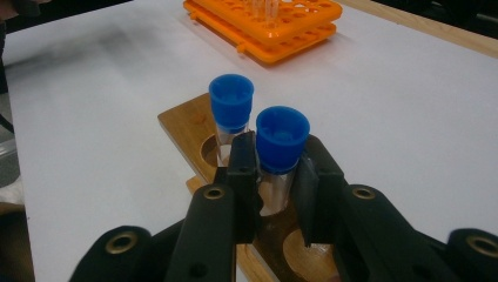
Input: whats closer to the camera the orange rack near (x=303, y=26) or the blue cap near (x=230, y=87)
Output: The blue cap.
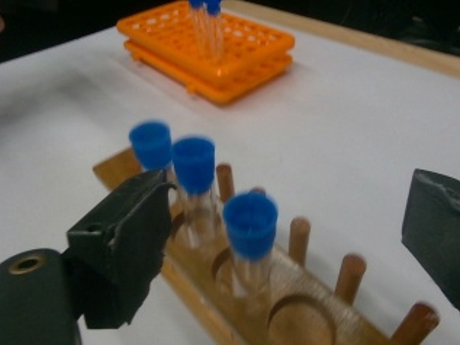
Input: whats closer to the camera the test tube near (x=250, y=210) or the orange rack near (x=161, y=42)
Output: The test tube.
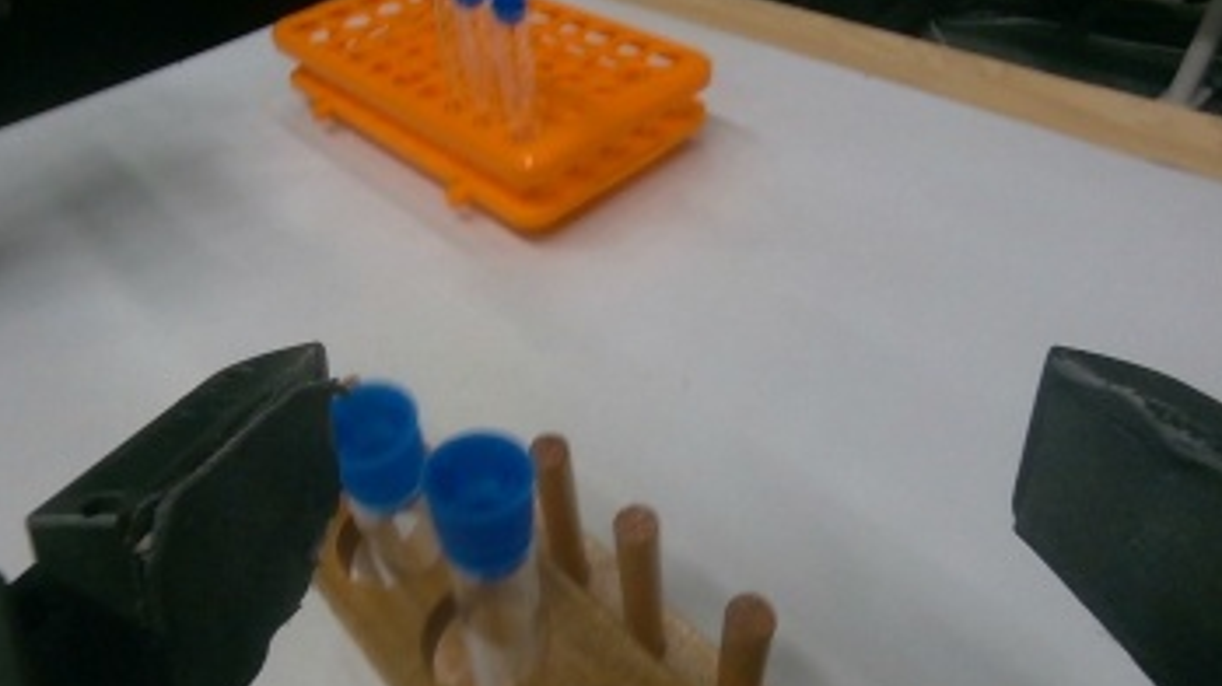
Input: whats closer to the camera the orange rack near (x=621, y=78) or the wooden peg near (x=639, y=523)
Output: The wooden peg.
